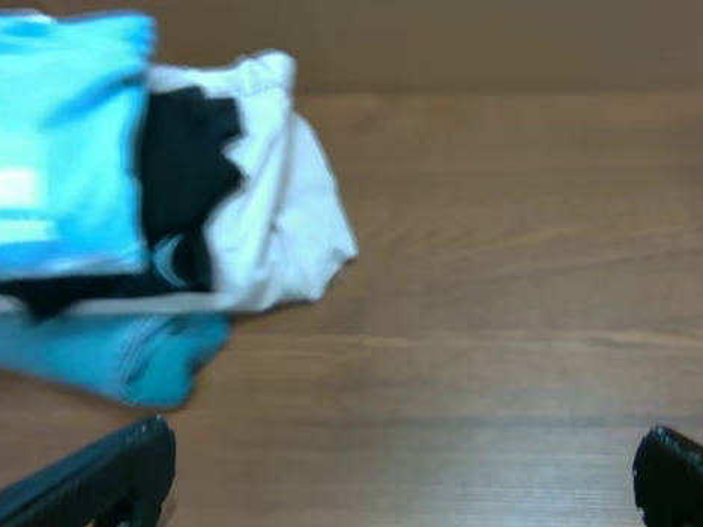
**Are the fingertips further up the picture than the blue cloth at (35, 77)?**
no

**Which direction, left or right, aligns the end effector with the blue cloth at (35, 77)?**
left

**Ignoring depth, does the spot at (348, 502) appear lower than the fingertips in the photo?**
yes

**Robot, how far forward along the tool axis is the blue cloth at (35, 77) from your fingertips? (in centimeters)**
28.6 centimeters

